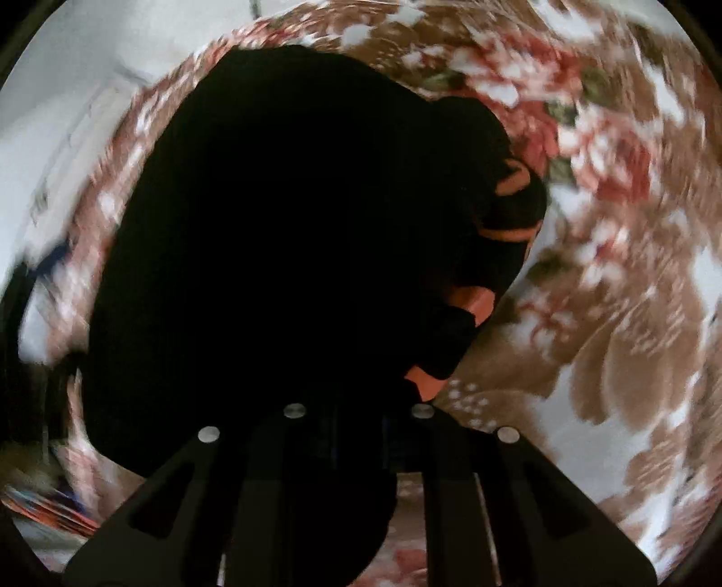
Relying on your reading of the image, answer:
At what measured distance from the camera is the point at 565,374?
0.143 m

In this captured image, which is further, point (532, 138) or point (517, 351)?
point (532, 138)

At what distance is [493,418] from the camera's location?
0.498 ft

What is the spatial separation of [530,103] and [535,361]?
251mm

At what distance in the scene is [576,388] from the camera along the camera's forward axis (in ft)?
0.449

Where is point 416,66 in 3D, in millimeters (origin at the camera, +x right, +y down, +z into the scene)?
(65, -262, 238)

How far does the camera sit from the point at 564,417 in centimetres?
13.5

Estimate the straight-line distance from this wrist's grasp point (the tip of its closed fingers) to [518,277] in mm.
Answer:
125

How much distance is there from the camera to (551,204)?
172 millimetres

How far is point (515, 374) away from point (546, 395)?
2.9cm

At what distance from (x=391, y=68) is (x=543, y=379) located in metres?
0.350

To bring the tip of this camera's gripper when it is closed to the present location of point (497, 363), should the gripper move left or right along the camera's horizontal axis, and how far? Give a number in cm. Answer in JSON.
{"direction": "right", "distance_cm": 8.8}

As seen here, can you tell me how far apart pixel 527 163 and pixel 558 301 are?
0.116m

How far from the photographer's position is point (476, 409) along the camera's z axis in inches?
6.19

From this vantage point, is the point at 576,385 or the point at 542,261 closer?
the point at 576,385

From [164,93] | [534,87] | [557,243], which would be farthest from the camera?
[164,93]

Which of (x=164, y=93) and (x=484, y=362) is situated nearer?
(x=484, y=362)

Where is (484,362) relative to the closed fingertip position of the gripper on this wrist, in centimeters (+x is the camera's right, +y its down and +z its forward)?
(7.9, 0.9, 3.5)

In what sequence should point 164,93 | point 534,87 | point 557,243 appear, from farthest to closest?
point 164,93 > point 534,87 > point 557,243

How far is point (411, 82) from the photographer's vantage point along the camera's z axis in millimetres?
241

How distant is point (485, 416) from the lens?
154 mm

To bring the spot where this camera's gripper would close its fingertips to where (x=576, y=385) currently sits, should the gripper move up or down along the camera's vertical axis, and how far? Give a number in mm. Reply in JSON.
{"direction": "down", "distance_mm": 27}

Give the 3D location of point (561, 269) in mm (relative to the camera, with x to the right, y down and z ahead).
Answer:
(143, -16, 160)

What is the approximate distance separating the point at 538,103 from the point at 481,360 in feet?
0.860

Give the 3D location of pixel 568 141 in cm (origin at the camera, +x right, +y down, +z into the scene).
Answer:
(19.1, -13.9, 17.3)

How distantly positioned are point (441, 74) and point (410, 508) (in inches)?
15.91

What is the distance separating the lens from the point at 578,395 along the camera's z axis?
135 millimetres
